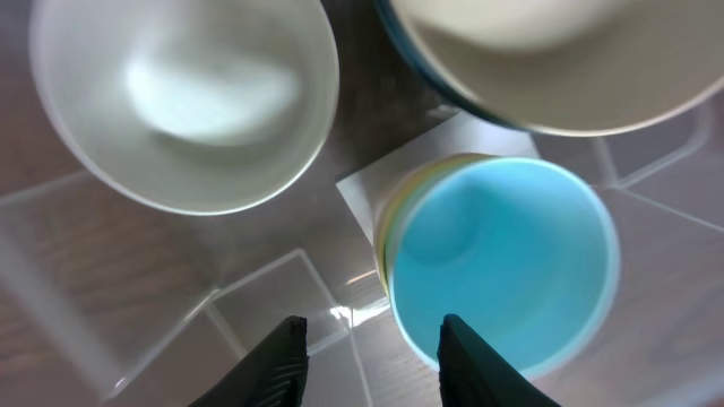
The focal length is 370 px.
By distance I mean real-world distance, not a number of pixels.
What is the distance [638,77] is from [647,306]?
19.4cm

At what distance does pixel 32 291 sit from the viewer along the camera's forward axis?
0.24 metres

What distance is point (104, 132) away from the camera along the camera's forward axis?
0.552 feet

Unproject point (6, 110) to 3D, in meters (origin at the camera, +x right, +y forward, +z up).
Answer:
(-0.212, 0.215, 0.056)

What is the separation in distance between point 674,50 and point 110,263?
33.4 cm

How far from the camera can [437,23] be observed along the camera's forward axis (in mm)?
211

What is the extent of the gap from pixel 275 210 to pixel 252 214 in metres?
0.01

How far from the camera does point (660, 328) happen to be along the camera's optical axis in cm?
28.2

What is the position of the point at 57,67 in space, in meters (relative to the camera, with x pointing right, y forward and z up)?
(-0.128, 0.151, 0.057)

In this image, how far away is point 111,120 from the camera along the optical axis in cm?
17.4

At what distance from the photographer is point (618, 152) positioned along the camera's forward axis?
9.73 inches

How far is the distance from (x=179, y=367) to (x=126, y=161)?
0.533 ft

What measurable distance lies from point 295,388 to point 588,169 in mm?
242

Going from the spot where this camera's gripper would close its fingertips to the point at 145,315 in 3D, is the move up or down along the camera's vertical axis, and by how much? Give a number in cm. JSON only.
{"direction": "down", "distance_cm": 4.2}

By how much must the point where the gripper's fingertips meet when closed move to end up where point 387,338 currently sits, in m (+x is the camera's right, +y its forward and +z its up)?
(0.017, 0.169, -0.063)

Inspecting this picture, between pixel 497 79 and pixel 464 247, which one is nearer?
pixel 497 79

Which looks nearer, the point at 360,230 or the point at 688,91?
the point at 688,91

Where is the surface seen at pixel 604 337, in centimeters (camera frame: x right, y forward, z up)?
(18.5, 28.0, -10.3)

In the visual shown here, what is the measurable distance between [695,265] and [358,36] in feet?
0.97

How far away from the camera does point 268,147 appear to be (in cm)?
20.3

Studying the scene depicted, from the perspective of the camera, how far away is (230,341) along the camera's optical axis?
256mm

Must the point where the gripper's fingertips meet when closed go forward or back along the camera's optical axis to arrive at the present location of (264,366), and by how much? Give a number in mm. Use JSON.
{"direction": "back", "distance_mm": 28}

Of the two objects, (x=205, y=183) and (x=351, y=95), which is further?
(x=351, y=95)

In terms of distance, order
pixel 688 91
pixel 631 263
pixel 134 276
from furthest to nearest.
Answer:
1. pixel 631 263
2. pixel 134 276
3. pixel 688 91

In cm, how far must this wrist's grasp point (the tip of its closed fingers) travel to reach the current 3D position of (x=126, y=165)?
14.2

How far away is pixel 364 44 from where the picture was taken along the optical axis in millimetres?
218

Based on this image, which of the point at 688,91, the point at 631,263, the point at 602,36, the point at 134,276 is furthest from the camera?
the point at 631,263
